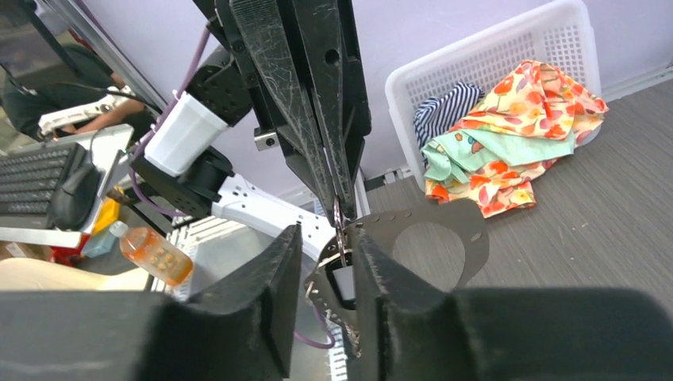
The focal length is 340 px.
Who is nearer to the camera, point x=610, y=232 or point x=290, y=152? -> point x=290, y=152
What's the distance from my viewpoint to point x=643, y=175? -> about 57 centimetres
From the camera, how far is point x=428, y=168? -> about 70 centimetres
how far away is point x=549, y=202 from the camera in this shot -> about 60 centimetres
